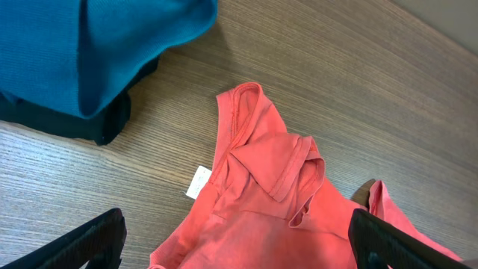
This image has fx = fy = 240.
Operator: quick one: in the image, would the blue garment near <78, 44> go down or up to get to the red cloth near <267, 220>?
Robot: Down
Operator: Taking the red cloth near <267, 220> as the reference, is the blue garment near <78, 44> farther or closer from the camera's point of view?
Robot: Closer
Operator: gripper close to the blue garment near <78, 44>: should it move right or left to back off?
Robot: Right
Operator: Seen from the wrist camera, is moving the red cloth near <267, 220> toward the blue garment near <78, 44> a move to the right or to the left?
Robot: Left
